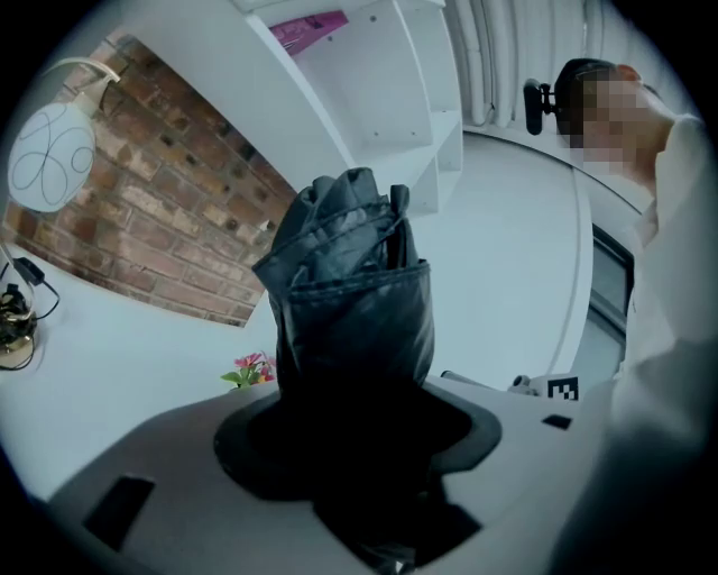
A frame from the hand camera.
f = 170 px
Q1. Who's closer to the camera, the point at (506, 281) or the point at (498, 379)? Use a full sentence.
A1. Between the point at (506, 281) and the point at (498, 379), the one more in the foreground is the point at (498, 379).

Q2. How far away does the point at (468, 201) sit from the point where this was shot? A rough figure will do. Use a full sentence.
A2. Relative to the camera, the point at (468, 201) sits at a depth of 81 cm.

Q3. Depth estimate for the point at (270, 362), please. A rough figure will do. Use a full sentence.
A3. Judging by eye, the point at (270, 362) is 33 cm from the camera.

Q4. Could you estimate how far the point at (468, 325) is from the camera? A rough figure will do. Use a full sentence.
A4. The camera is separated from the point at (468, 325) by 63 cm.

